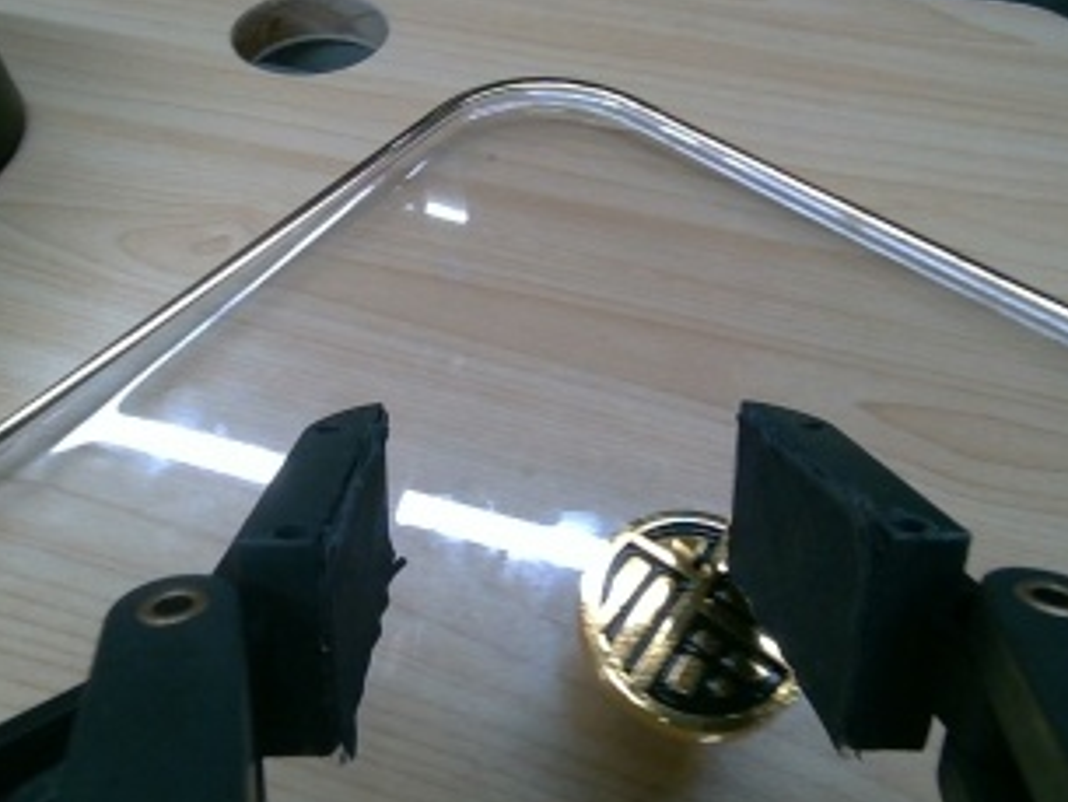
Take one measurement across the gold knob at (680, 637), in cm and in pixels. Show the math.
True size ≈ 3.7 cm
Edges: (631, 523), (724, 738)
Apparent size = √((724 - 631)² + (738 - 523)²) = 234 px
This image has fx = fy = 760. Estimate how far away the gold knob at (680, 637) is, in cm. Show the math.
Depth = focal length × true size / apparent size = 760 × 3.7 / 234 = 12.0 cm
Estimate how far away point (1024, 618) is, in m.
0.062
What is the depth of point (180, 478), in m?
0.152
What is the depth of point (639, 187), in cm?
20.5
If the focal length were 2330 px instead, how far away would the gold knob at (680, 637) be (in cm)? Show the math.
Depth = focal length × true size / apparent size = 2330 × 3.7 / 234 = 36.8 cm
